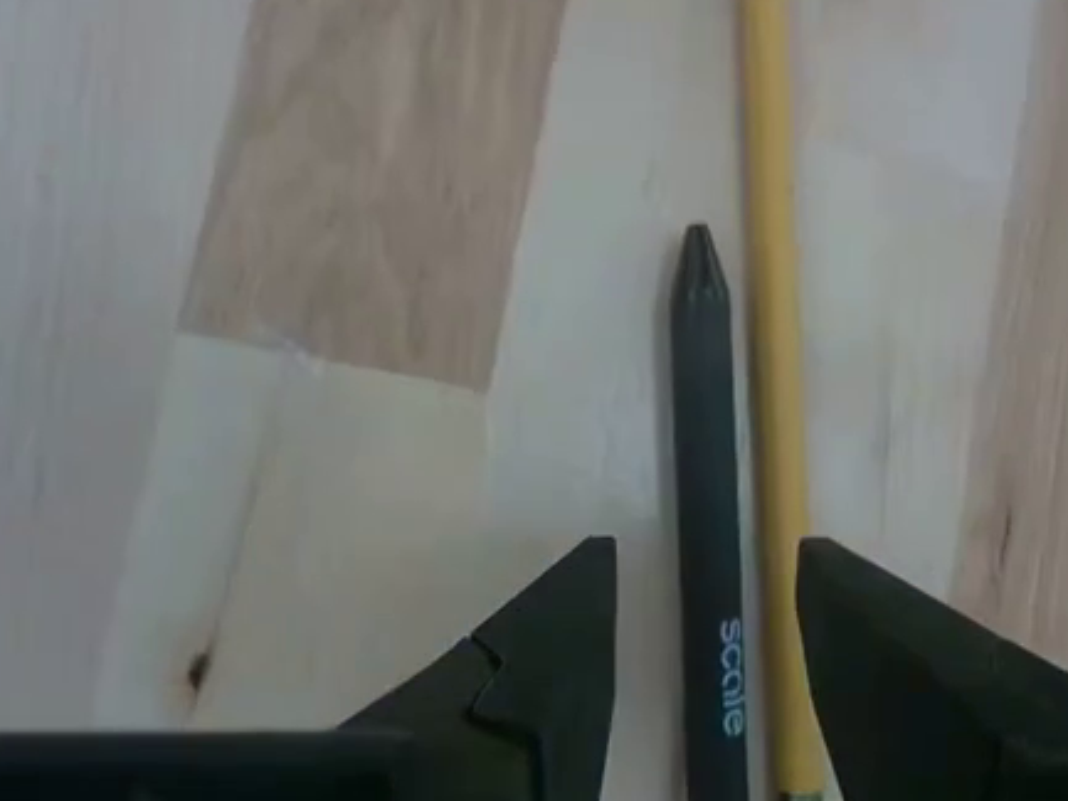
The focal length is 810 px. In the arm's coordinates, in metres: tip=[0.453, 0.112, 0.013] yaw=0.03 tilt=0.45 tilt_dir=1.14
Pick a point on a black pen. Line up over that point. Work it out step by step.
Black pen: pixel (704, 476)
Spot straight below the gripper: (681, 557)
Gap right in the picture ≈ 0.003 m
Gap up in the picture ≈ 0.012 m
Picture right, in the arm's axes = (cos(yaw), sin(yaw)) = (cos(0.03), sin(0.03)) = (1.000, 0.030)
Picture up, in the arm's axes = (-sin(yaw), cos(yaw)) = (-0.030, 1.000)
Move = gap right · picture right + gap up · picture up = 0.003 · (1.000, 0.030) + 0.012 · (-0.030, 1.000) = (0.003, 0.012) m
Target = tip + move = (0.453, 0.112) + (0.003, 0.012) = (0.456, 0.124) m
Length of the move = √(0.003² + 0.012²) = 0.012 m
Lined up before moving (within 0.02 m)? 0.012 < 0.02, so yes
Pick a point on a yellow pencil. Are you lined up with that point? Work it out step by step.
Yellow pencil: pixel (773, 277)
Spot straight below the gripper: (681, 557)
Gap right in the picture ≈ 0.015 m
Gap up in the picture ≈ 0.045 m
Picture right, in the arm's axes = (cos(yaw), sin(yaw)) = (cos(0.03), sin(0.03)) = (1.000, 0.030)
Picture up, in the arm's axes = (-sin(yaw), cos(yaw)) = (-0.030, 1.000)
Move = gap right · picture right + gap up · picture up = 0.015 · (1.000, 0.030) + 0.045 · (-0.030, 1.000) = (0.014, 0.045) m
Target = tip + move = (0.453, 0.112) + (0.014, 0.045) = (0.467, 0.157) m
Length of the move = √(0.014² + 0.045²) = 0.047 m
Lined up (within 0.02 m)? 0.047 ≥ 0.02, so no
